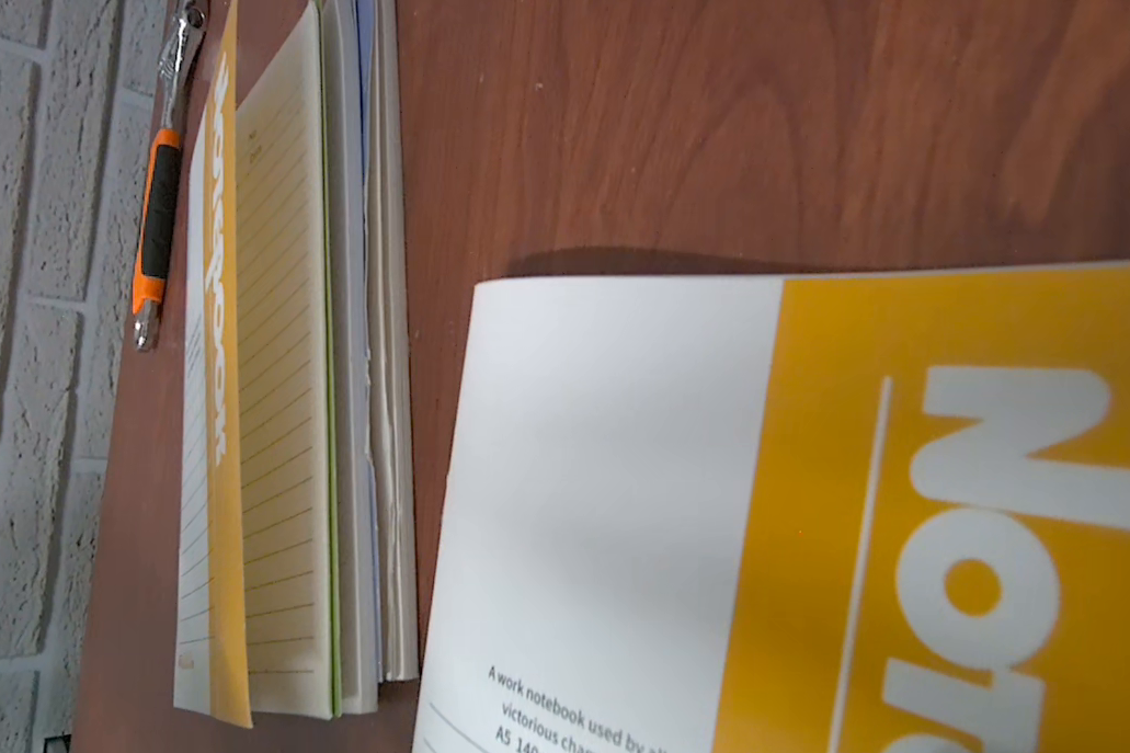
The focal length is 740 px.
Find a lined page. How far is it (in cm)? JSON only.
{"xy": [284, 378], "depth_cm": 22.5}
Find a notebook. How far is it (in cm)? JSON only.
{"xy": [860, 538], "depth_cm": 10.6}
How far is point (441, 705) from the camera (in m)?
0.178
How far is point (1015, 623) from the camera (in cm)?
9.1
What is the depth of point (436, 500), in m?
0.191
